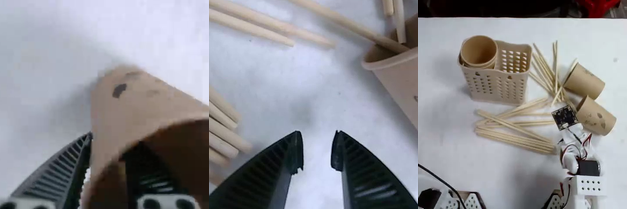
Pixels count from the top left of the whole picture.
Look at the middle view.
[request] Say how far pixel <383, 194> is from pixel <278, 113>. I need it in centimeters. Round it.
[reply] Around 8 cm.
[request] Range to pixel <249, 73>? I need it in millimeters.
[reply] Around 147 mm.
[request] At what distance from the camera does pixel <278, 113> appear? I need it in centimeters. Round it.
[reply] Around 15 cm.
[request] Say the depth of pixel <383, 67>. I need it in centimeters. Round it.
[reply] Around 12 cm.
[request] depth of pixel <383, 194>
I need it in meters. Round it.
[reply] Around 0.09 m.
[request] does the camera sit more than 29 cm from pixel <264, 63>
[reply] No.
